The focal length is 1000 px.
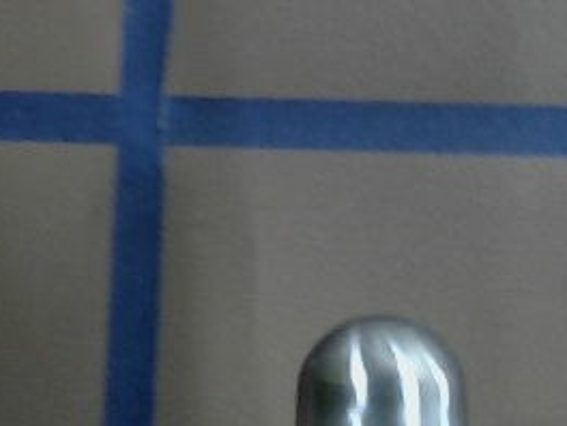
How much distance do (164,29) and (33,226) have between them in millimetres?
45

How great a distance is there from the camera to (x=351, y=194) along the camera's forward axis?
0.623 feet

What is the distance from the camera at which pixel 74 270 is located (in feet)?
0.630

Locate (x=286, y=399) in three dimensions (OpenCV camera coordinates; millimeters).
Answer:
(1, 35, 189)

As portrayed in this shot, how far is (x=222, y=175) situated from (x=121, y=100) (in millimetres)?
24

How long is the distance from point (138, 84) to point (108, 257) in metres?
0.033

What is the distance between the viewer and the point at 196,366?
19.0cm

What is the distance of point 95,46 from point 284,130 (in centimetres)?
4.0

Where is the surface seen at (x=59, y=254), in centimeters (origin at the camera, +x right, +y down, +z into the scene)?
(-4.3, 0.8, 19.2)

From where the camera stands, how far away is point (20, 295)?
0.631ft

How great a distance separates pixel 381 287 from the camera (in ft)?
0.619

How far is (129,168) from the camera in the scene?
0.631ft

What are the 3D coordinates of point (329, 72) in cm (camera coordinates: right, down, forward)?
(0.9, -2.7, 19.1)

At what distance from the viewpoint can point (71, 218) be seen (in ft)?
0.632

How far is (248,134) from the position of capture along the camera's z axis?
192mm

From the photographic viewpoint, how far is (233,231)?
19.1 cm

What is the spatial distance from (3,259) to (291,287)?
5.5cm
